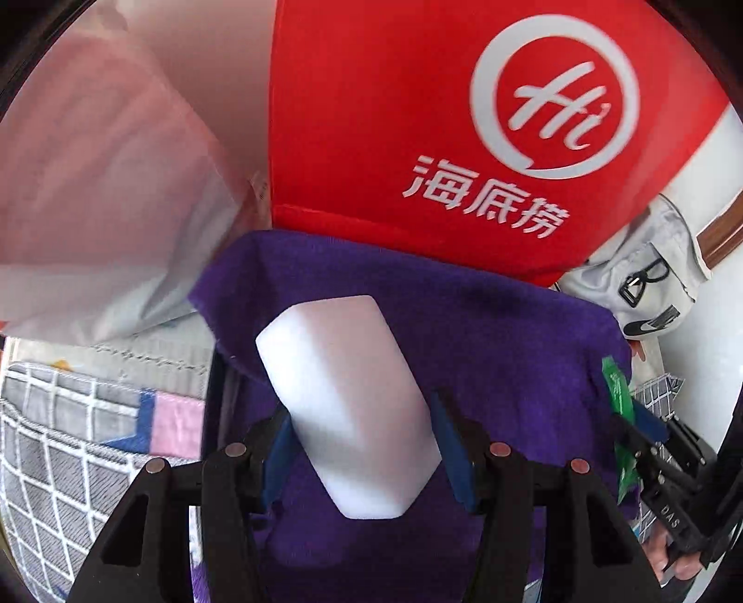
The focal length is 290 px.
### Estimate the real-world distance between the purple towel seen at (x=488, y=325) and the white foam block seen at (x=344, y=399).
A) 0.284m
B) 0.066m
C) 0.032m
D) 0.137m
D

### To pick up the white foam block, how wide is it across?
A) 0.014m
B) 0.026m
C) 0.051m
C

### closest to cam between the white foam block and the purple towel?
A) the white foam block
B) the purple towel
A

